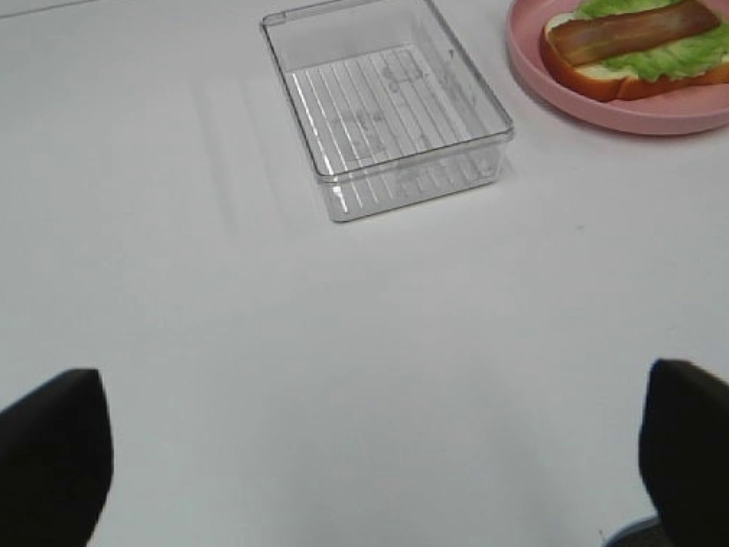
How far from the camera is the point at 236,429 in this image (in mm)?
389

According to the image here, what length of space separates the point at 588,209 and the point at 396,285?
0.463 ft

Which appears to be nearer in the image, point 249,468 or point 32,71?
point 249,468

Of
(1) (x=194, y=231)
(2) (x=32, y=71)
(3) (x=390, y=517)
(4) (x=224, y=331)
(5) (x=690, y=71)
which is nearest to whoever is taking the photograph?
(3) (x=390, y=517)

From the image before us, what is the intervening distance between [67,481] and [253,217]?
0.38 meters

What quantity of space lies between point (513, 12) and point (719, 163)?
20.0 centimetres

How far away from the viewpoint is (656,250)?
44.7cm

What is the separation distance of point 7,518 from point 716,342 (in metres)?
0.40

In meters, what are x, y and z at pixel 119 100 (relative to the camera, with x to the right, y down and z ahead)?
(-0.194, -0.138, 0.562)

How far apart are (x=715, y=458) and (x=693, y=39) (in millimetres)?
510

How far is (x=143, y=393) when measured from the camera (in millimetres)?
405

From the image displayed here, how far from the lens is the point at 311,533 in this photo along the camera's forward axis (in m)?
0.35

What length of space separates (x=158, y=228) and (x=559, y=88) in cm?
29.6

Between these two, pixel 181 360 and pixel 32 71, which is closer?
pixel 181 360

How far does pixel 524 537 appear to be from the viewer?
0.35m

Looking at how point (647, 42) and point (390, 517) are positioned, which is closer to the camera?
point (390, 517)

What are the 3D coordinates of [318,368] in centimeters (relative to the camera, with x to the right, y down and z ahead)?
(-2.6, 5.4, 40.9)

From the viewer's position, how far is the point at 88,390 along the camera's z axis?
0.11m

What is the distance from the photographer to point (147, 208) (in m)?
0.49

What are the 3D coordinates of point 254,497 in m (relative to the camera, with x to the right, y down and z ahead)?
(-0.055, 0.111, 0.366)

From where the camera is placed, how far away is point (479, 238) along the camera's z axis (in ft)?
1.51

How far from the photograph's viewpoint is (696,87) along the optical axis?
0.53m

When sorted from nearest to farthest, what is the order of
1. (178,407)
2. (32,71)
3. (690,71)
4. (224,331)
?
(178,407) < (224,331) < (690,71) < (32,71)
